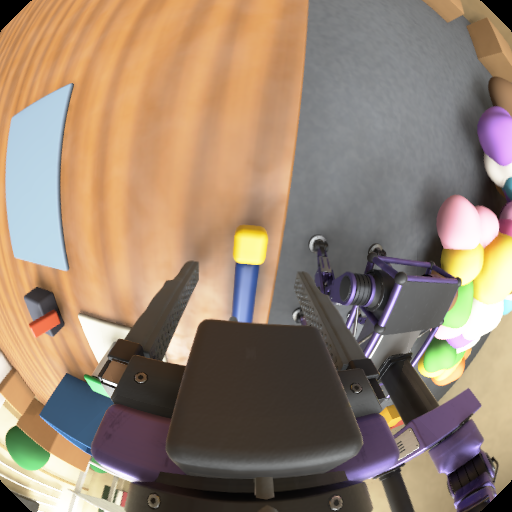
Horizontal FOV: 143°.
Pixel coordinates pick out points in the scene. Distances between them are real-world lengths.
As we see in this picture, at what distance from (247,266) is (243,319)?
2.03 inches

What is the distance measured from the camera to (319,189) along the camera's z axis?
2.868 ft

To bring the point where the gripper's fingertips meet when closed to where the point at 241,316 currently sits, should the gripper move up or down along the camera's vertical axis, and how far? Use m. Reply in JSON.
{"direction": "down", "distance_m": 0.037}

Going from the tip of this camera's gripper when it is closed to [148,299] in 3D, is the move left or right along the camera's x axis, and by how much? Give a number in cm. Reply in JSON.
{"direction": "left", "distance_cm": 10.4}

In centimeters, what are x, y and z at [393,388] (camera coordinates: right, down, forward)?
(41.6, 40.1, 43.0)

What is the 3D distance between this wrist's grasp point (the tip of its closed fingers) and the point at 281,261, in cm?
83.3

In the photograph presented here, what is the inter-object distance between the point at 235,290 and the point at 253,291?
0.050 ft

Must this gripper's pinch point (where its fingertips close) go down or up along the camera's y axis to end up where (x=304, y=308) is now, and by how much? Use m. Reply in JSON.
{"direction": "down", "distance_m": 0.020}

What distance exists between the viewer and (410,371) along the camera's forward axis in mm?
432

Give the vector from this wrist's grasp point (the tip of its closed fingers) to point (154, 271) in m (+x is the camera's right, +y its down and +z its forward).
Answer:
(-0.089, -0.002, 0.010)

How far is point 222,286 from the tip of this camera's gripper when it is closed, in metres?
0.032

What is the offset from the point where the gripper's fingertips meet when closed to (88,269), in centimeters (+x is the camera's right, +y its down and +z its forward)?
(-17.9, -0.1, 0.7)

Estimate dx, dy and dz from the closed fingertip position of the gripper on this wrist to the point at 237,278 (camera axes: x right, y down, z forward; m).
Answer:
(-0.008, 0.002, -0.003)

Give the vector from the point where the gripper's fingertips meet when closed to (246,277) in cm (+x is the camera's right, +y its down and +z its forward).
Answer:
(-0.1, 0.1, -0.5)

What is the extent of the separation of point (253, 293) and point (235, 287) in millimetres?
16

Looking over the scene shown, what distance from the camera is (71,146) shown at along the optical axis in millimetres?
127

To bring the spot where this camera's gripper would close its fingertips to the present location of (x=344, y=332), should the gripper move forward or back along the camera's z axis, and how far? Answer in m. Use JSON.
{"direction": "back", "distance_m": 0.073}

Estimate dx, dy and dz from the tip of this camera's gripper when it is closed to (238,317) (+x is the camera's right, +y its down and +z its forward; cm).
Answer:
(-0.9, 3.8, 0.9)

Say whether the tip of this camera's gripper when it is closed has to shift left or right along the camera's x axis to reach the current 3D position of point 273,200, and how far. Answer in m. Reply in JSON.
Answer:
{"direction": "right", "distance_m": 0.021}

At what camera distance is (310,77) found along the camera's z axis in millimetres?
677
